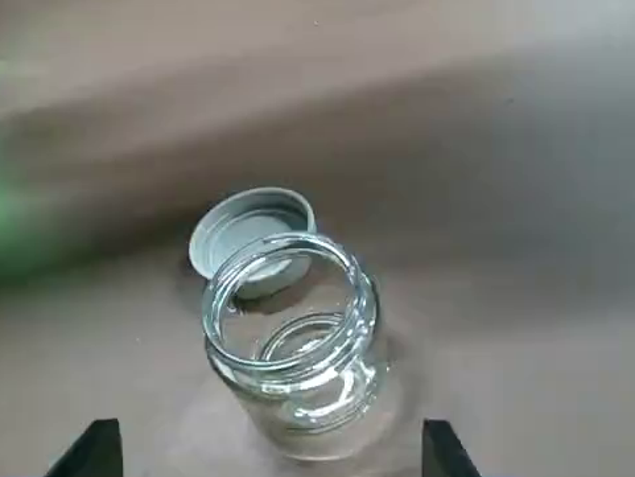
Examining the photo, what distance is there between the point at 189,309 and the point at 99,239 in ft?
0.41

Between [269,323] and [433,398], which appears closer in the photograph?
[433,398]

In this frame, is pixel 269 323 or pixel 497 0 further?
pixel 497 0

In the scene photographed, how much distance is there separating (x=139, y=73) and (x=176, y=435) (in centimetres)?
47.8

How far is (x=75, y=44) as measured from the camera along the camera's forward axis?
74.0 cm

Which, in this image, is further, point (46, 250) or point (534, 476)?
point (46, 250)

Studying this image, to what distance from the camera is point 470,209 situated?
331mm

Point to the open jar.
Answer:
[309,349]

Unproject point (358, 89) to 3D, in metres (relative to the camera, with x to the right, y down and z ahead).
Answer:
(0.037, -0.134, 0.464)

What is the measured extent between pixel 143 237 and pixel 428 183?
21.8 centimetres

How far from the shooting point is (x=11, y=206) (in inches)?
18.58

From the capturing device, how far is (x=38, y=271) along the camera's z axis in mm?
394

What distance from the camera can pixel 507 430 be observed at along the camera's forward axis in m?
0.23

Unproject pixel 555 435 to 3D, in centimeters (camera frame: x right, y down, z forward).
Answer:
(10.6, 8.8, 22.7)

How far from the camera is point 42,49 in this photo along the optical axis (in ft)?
2.50

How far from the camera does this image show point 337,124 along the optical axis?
0.43 meters

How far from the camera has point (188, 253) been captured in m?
0.37

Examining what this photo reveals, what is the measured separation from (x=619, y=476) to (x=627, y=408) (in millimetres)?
31
